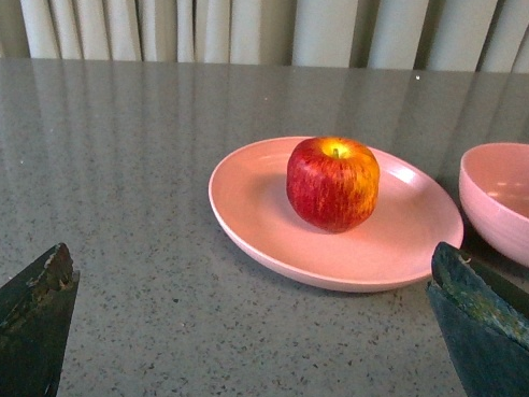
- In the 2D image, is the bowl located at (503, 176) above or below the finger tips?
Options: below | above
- above
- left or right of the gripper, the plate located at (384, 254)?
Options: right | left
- right
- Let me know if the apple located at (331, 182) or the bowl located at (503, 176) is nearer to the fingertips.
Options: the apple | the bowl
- the apple
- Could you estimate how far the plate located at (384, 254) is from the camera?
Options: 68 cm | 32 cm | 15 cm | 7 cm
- 32 cm
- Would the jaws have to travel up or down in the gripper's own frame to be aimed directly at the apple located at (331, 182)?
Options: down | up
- down
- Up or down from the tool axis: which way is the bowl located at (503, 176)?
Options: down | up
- down
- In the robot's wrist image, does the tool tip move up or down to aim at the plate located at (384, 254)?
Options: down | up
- down
